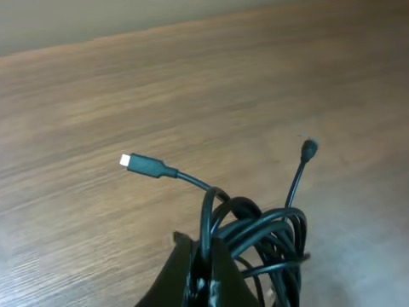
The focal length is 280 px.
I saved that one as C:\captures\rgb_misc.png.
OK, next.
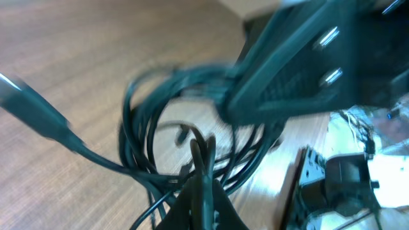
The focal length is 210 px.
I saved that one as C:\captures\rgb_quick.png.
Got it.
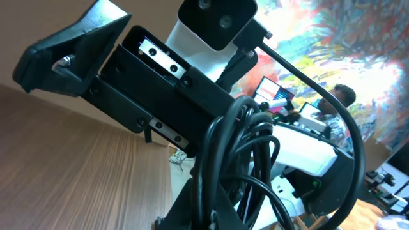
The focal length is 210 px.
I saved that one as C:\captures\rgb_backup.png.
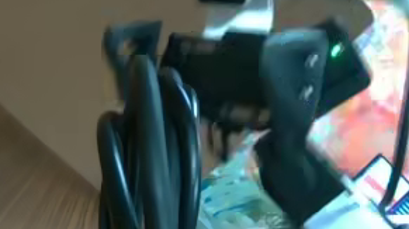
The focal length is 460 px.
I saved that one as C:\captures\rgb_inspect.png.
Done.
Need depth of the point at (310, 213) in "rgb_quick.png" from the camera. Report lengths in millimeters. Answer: 406 millimeters
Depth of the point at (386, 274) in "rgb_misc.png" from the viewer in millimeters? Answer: 311 millimeters
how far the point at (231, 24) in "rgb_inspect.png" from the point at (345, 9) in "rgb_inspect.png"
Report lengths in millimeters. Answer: 620 millimeters
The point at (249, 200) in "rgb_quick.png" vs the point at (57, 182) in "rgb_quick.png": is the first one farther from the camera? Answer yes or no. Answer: yes
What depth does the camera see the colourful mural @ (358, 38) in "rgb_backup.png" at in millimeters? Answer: 2646 millimeters
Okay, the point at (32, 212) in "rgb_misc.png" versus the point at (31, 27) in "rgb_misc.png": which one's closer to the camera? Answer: the point at (32, 212) in "rgb_misc.png"
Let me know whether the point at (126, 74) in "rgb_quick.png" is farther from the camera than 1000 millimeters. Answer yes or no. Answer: no
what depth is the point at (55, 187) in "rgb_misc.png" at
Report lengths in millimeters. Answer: 337 millimeters
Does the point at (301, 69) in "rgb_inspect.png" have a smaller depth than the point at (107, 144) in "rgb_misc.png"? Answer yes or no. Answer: yes
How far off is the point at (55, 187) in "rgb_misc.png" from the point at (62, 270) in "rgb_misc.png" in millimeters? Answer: 102 millimeters
